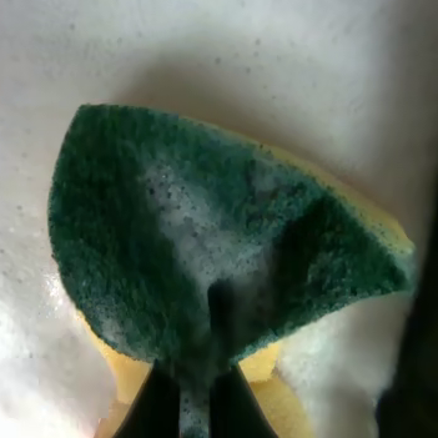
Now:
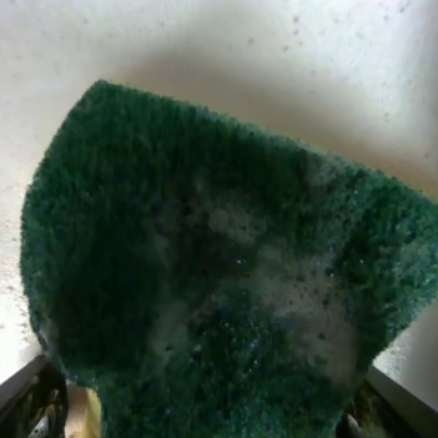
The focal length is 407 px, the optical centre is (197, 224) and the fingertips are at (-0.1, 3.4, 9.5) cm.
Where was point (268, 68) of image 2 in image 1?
[234, 88]
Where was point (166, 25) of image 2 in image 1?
[143, 36]
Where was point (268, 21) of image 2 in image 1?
[233, 42]
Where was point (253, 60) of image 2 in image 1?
[220, 79]
